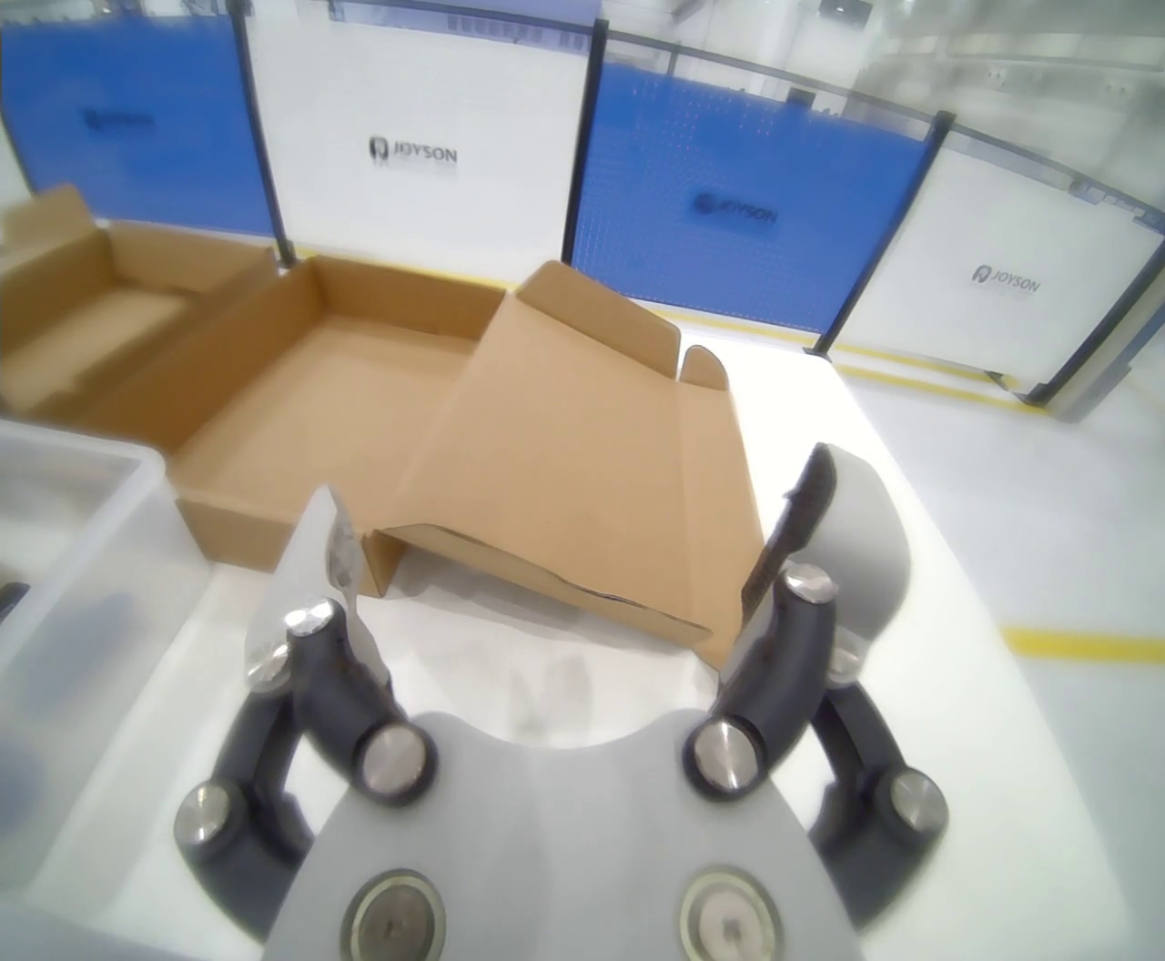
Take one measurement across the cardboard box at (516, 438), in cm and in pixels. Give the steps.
Physical size ~ 48.8 cm
Edges: (151, 362), (751, 487)
Apparent size = sqrt((751 - 151)**2 + (487 - 362)**2) = 613 px
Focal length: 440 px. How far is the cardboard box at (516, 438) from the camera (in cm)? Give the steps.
Distance = focal length * physical size / apparent size = 440 * 48.8 / 613 = 35.0 cm
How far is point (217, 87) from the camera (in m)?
1.82
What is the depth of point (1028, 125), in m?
1.75
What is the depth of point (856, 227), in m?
2.12
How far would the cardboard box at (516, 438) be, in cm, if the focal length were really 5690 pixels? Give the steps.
Distance = focal length * physical size / apparent size = 5690 * 48.8 / 613 = 453.0 cm
